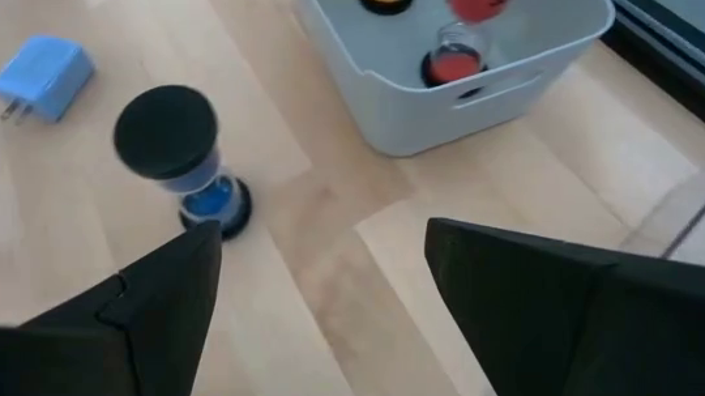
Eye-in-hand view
**Question:** If a robot sorting these two by position mixed up its rule and ordered them right-to-left instead of left-to-right, which comes first, the black-capped sand timer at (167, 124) or the pale blue plug-shaped cube at (39, 81)?
[1] the black-capped sand timer
[2] the pale blue plug-shaped cube
**Answer:** 1

**Question:** Suppose a person claims the pale blue plug-shaped cube at (39, 81) is farther from the lens than the black-capped sand timer. Is that person right or wrong?
[1] right
[2] wrong
**Answer:** 1

**Question:** Would the black-capped sand timer be on the right or left hand side of a person looking over the camera's shoulder?
[1] left
[2] right
**Answer:** 1

**Question:** If you ran np.flipud on the photo, which side would the pale blue plug-shaped cube at (39, 81) appear on, left or right?
[1] right
[2] left
**Answer:** 2

